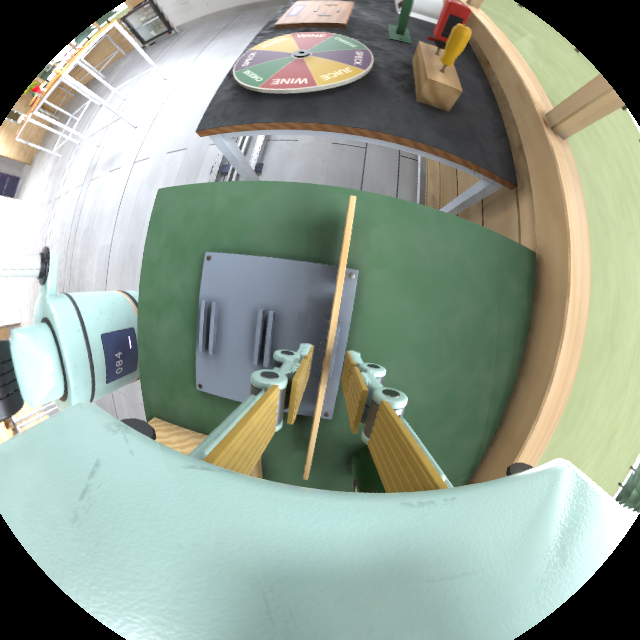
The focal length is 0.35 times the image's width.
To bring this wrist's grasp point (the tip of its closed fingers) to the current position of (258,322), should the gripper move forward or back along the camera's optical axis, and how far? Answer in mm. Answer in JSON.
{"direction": "forward", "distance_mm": 70}

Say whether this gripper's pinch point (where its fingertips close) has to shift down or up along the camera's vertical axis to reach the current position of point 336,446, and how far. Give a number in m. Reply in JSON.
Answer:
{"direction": "down", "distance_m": 0.144}

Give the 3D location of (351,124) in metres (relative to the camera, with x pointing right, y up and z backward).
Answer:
(0.054, 0.332, -0.279)

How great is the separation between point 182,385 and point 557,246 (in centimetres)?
65.2

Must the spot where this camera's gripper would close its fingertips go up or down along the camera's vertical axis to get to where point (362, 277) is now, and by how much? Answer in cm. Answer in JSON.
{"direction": "up", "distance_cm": 9.8}

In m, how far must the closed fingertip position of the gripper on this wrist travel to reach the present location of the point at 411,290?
0.16

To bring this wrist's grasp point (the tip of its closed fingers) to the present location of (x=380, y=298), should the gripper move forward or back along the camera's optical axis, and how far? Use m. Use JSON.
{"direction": "forward", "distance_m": 0.079}

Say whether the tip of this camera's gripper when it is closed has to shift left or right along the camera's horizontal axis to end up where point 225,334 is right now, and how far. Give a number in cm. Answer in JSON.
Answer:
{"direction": "left", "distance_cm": 13.1}

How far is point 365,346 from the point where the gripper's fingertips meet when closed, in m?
0.10

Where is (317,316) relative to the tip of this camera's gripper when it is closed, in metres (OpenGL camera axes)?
(-0.010, 0.050, -0.077)

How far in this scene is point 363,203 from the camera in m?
0.26

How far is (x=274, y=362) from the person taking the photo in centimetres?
16.7

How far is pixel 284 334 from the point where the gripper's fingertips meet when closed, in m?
0.10

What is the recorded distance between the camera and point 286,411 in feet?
0.95

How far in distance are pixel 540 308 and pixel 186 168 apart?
5.578ft

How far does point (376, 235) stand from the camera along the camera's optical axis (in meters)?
0.26

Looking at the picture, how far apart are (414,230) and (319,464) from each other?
37.0 centimetres

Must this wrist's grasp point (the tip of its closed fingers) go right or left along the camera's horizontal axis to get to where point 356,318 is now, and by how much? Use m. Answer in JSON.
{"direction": "right", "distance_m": 0.039}

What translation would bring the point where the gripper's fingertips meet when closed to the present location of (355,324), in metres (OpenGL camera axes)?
(0.038, 0.040, -0.084)

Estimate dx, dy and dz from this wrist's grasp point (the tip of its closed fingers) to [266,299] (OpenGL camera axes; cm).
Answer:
(-7.3, 7.1, -7.7)
